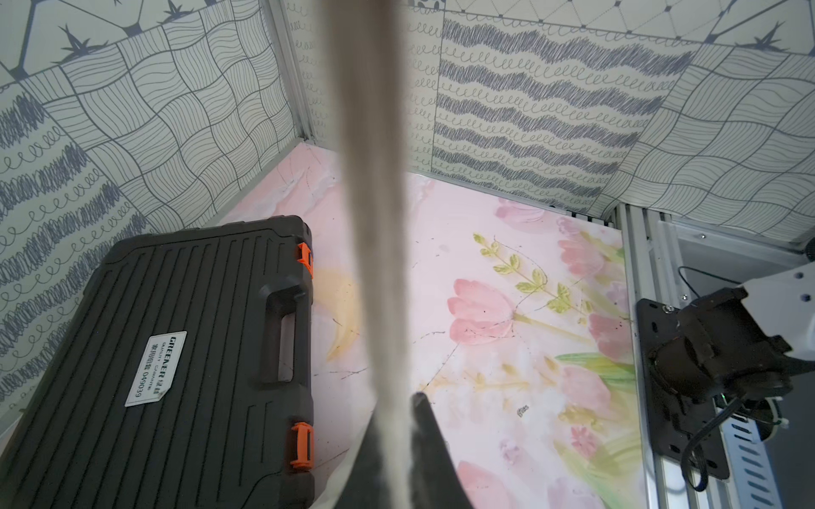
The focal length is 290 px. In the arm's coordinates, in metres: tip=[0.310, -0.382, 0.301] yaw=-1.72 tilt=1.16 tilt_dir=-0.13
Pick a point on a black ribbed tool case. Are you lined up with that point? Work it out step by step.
Black ribbed tool case: at (210, 446)
Going straight down, the gripper lands at: (414, 472)
Error right in the picture ≈ -0.188 m
Error up in the picture ≈ 0.015 m
Picture right, in the arm's axes = (cos(yaw), sin(yaw)) = (cos(-1.72), sin(-1.72)) = (-0.149, -0.989)
Picture up, in the arm's axes = (-sin(yaw), cos(yaw)) = (0.989, -0.149)
Move = error right × picture right + error up × picture up = -0.188 × (-0.149, -0.989) + 0.015 × (0.989, -0.149) = (0.043, 0.184) m
Target = tip + move = (0.310, -0.382) + (0.043, 0.184) = (0.353, -0.198) m
Distance to move = √(0.043² + 0.184²) = 0.189 m
Lined up (within 0.02 m)? 0.189 ≥ 0.02, so no
